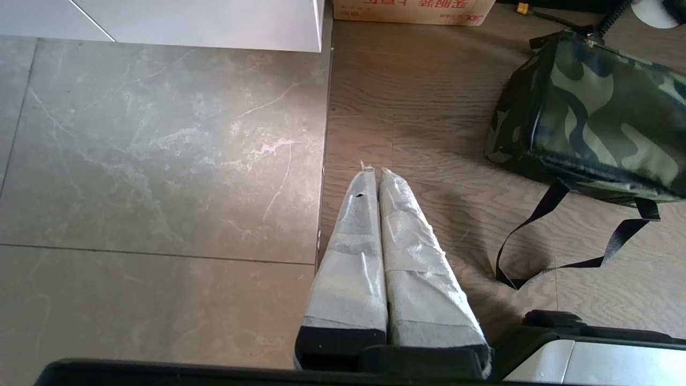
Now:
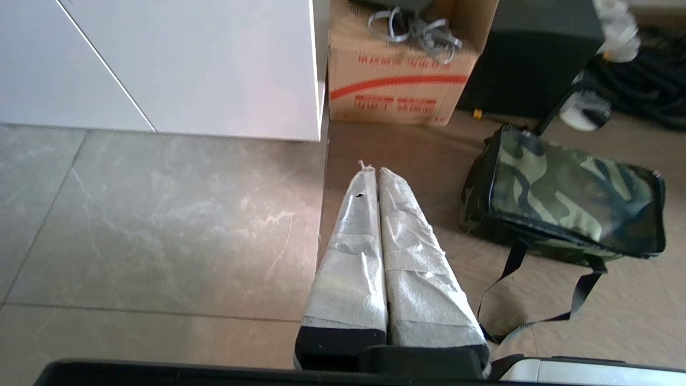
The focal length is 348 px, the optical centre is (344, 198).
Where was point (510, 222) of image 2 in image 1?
[555, 163]
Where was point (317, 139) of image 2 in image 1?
[317, 50]
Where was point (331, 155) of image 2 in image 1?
[335, 66]
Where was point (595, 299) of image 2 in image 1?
[631, 242]
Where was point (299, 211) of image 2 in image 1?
[299, 138]
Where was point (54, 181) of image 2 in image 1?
[12, 103]
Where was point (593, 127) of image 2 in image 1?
[672, 24]
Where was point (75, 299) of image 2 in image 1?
[63, 239]
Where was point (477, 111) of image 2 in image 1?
[522, 5]
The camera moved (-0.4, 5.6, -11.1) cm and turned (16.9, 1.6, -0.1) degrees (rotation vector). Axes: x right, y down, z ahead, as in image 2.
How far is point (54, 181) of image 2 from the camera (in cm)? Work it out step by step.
In image 1: (12, 103)
Lens distortion: small
Without the rotation = (12, 103) rotated by (-16.9, -1.6, 0.1) degrees = (6, 206)
Parallax in x = 6 - 54 = -48 px
Pixels from centre = 6 - 344 = -338 px
Depth = (focal length * move right - pixels from centre * move ahead) / parallax = (348 * (-0.4) - (-338) * (-11.1)) / (-48) = (-139.2 - 3751.8) / (-48) = -3891 / (-48) = 81.1 cm
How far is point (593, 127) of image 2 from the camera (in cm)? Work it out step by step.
In image 1: (672, 24)
Lens distortion: small
Without the rotation = (672, 24) rotated by (-16.9, -1.6, 0.1) degrees = (626, 142)
Parallax in x = 626 - 593 = 33 px
Pixels from centre = 626 - 344 = 282 px
Depth = (focal length * move right - pixels from centre * move ahead) / parallax = (348 * (-0.4) - 282 * (-11.1)) / 33 = (-139.2 - (-3130.2)) / 33 = 2991 / 33 = 90.6 cm
